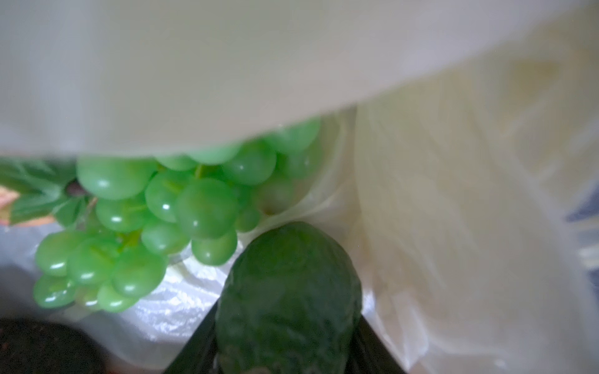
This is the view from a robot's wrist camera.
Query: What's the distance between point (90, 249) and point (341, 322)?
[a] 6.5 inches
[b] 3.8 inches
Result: [b]
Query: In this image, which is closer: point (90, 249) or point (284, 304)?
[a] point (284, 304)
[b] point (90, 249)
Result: [a]
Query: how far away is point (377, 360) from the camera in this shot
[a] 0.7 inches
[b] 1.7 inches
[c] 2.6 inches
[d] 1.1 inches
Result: [c]
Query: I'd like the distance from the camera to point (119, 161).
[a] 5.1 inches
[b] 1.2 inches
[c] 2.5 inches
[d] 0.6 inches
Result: [c]
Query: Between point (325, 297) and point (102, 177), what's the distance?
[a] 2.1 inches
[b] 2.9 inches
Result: [b]
